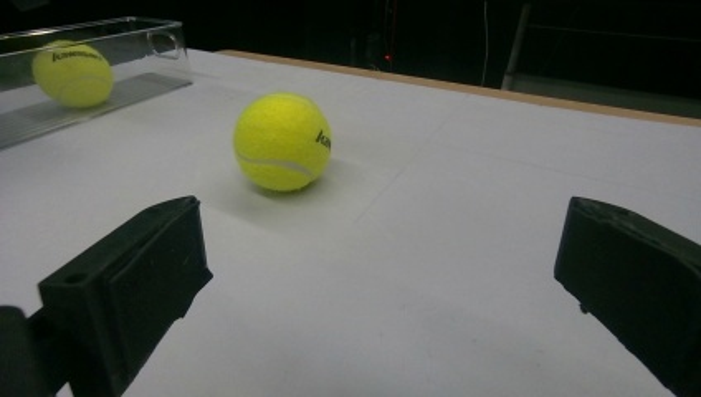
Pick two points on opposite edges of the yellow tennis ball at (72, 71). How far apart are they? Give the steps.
True size: about 6.1 cm
Edges: (72, 42), (72, 106)
Size in pixels = 106 - 42 = 64 px
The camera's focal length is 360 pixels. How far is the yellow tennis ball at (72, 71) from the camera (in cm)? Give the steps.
Distance = focal length * true size / size in pixels = 360 * 6.1 / 64 = 34.3 cm
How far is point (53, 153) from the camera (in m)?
0.31
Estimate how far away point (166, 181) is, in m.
0.27
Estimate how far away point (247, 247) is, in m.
0.21
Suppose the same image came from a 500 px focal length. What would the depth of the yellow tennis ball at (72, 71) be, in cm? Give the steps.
Distance = focal length * true size / size in pixels = 500 * 6.1 / 64 = 47.7 cm
